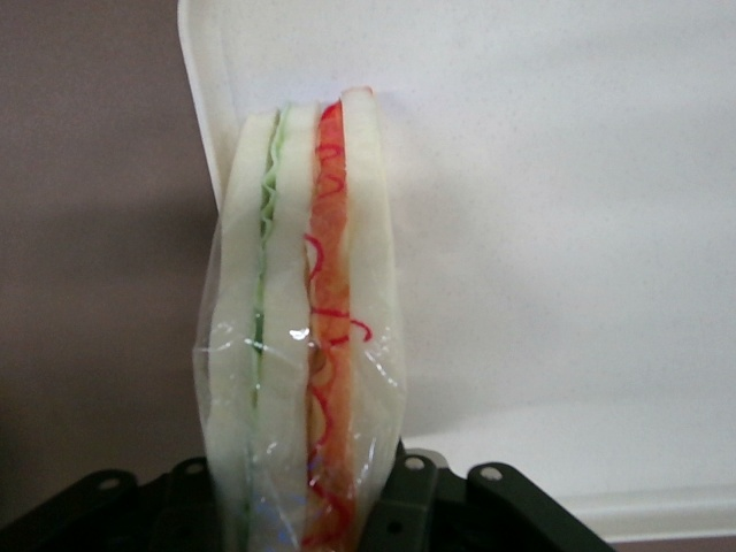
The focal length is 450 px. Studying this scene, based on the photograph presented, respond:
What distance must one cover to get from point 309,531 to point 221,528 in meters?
0.019

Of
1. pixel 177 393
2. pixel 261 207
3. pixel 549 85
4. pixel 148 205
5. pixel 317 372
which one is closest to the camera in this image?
pixel 317 372

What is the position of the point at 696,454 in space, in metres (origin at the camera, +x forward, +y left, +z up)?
(0.210, -0.154, -0.082)

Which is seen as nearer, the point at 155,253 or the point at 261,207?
the point at 261,207

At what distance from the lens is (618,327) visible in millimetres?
189

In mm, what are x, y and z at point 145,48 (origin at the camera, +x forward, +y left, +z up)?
(161, 82, 85)

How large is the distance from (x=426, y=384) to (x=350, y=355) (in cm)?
9.2

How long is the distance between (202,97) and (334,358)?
0.109 meters

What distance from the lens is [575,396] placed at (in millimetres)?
200

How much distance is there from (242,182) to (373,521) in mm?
106

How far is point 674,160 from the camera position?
167 mm

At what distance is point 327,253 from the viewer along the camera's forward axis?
0.422 feet

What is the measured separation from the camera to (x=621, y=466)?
0.696 ft

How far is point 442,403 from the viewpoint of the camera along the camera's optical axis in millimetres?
202

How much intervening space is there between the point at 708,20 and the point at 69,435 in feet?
1.041

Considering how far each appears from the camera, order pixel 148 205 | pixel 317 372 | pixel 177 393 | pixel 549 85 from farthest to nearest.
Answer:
1. pixel 177 393
2. pixel 148 205
3. pixel 549 85
4. pixel 317 372

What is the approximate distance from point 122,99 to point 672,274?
0.745 feet

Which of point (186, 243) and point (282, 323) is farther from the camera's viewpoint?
point (186, 243)

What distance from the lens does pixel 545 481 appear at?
0.215 m

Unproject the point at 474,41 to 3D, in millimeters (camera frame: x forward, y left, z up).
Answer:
(155, -36, 84)

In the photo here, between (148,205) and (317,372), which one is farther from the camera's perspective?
(148,205)

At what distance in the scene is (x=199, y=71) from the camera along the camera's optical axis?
0.157 m

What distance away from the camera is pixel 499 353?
0.636 ft
